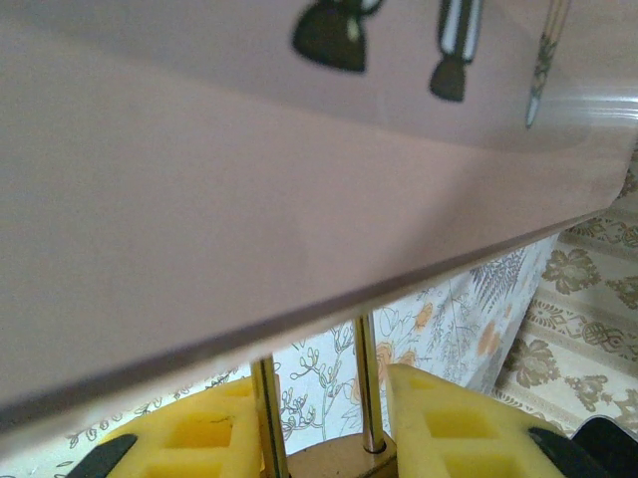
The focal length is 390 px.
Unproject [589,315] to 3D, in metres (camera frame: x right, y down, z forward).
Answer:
(0.358, 0.101, 0.515)

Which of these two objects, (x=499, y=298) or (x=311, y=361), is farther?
(x=499, y=298)

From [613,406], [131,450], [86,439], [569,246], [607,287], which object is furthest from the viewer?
[569,246]

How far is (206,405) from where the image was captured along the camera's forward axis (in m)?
0.072

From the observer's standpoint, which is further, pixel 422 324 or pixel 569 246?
pixel 569 246

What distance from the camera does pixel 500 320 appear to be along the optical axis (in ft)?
1.375

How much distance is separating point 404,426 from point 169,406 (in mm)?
42

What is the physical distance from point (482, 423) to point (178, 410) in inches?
2.12

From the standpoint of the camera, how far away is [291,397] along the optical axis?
0.178m

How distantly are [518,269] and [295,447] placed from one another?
1.046ft

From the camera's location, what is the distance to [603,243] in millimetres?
534

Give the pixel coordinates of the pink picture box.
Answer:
[249,199]

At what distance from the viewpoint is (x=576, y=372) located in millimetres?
501

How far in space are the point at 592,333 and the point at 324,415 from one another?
46.8cm

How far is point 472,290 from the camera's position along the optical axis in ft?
1.048

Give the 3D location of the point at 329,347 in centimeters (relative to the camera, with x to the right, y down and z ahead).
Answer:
(0.3, 5.2, 18.8)

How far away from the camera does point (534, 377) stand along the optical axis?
52.6 cm

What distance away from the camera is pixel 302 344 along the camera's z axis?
171 millimetres
